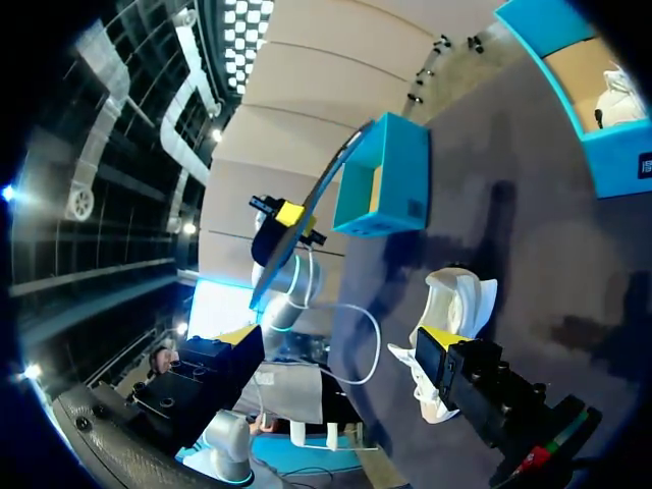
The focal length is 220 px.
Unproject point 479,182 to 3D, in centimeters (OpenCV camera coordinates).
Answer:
(27.4, -13.4, 34.4)

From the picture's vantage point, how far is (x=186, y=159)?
158.86 inches

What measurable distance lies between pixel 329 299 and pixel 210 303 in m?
1.20

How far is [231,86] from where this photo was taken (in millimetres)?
3833

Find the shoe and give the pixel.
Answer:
[459,301]

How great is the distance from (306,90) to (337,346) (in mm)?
2335

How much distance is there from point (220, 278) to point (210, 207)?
0.71 m

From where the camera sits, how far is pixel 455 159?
412 millimetres

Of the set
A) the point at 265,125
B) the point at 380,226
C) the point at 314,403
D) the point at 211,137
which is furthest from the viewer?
the point at 211,137

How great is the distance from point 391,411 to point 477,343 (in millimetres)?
546

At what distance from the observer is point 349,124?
209.9 cm

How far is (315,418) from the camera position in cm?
78.6

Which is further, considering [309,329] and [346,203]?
[309,329]

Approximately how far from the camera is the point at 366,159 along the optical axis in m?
0.77

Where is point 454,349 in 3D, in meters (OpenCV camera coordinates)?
(0.048, 0.041, 0.073)

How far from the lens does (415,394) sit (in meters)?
0.29

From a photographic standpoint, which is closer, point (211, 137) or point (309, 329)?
point (309, 329)

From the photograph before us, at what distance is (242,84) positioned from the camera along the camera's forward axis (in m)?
3.84
